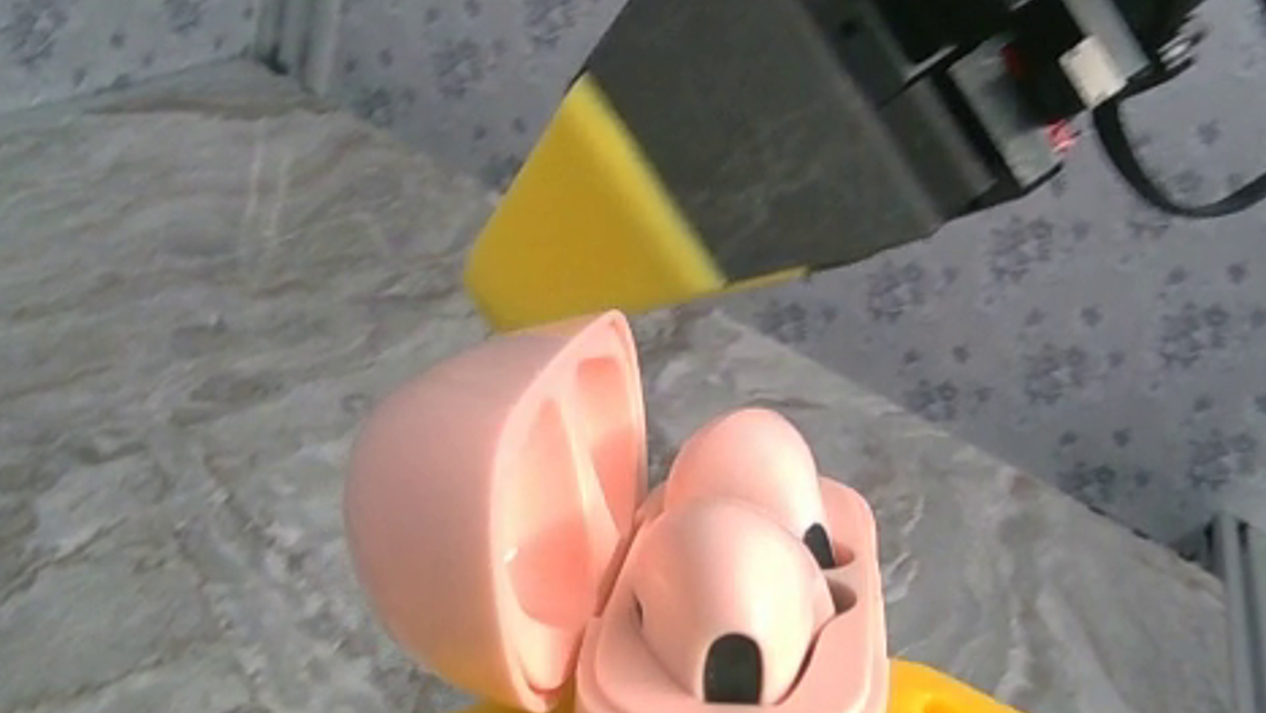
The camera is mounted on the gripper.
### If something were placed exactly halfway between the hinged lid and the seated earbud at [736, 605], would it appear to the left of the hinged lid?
no

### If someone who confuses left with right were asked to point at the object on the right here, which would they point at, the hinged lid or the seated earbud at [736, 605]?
the hinged lid

